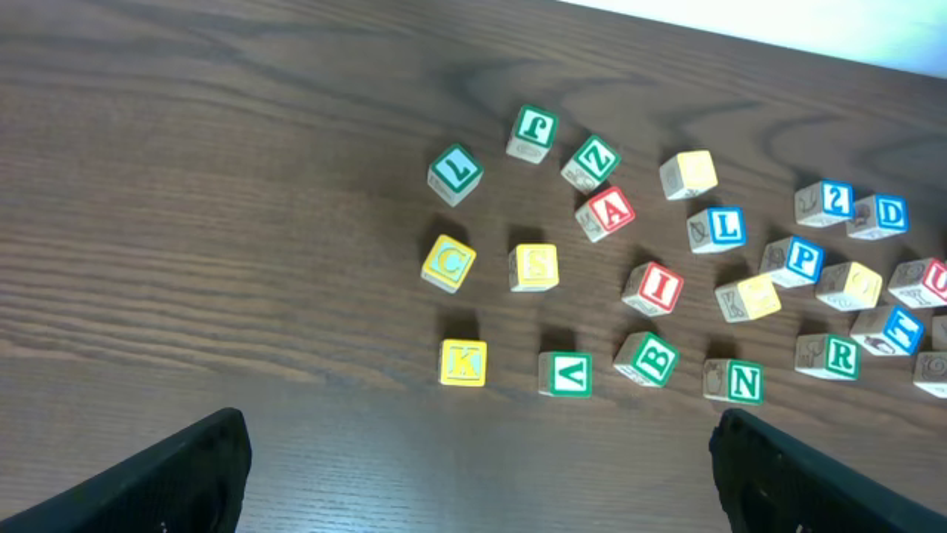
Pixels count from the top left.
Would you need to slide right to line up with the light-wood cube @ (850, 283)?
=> Yes
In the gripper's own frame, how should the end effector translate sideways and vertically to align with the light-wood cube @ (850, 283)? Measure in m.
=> 0.304 m right, then 0.110 m down
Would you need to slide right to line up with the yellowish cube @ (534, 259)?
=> Yes
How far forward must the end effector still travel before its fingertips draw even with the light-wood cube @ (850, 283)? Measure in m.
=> Approximately 0.272 m
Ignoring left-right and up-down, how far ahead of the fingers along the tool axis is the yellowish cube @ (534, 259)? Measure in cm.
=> Approximately 24.7 cm
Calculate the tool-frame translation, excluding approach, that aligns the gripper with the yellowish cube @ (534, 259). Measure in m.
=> 0.042 m right, then 0.077 m down
